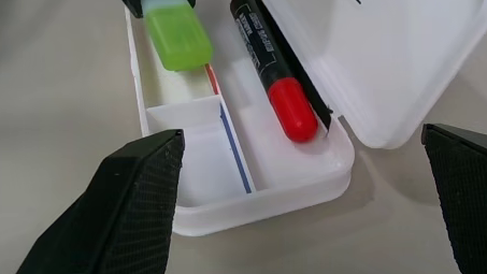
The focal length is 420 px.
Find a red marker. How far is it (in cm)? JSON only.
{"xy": [290, 103], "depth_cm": 19.4}
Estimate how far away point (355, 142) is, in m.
0.196
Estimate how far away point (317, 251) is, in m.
0.157
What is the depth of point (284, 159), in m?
0.188
